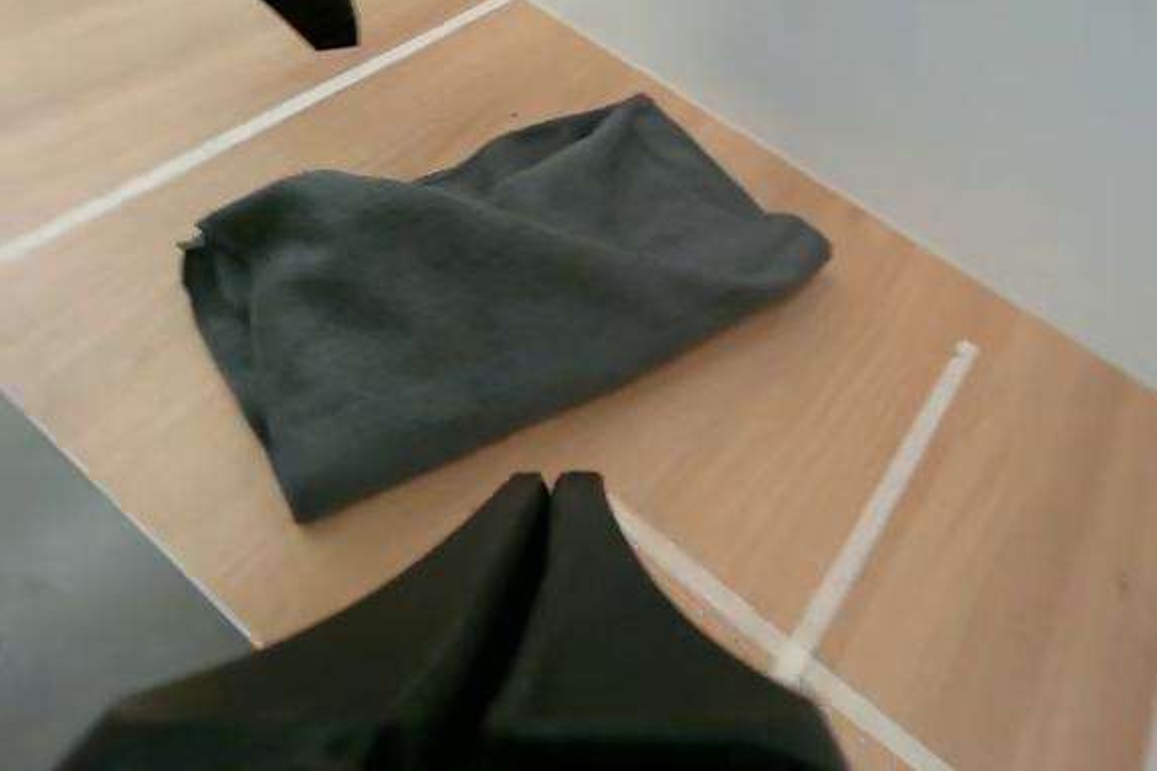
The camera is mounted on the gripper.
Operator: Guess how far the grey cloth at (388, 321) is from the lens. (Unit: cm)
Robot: 42.8cm
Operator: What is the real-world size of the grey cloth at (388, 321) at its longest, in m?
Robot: 0.345m
